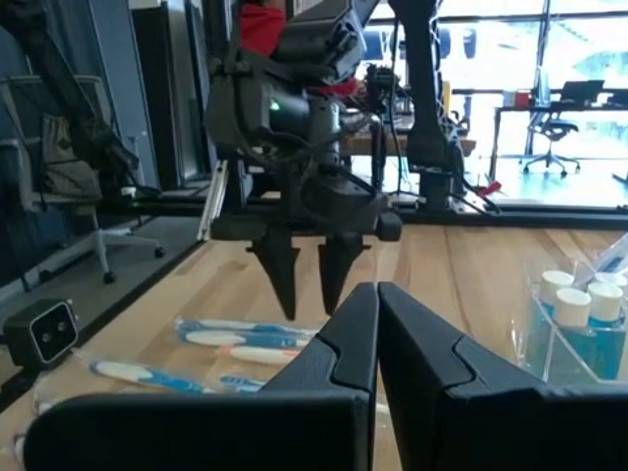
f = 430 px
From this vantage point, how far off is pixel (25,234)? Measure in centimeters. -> Depth: 248.6 cm.
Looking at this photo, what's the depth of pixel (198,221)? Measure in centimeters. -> About 76.5 cm from the camera.
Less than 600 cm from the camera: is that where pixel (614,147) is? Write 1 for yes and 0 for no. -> 1
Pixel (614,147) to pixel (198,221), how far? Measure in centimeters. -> Somewhere around 409.1 cm.
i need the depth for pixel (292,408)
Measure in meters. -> That's 0.034 m.
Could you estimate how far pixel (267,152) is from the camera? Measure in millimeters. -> About 355 mm from the camera.
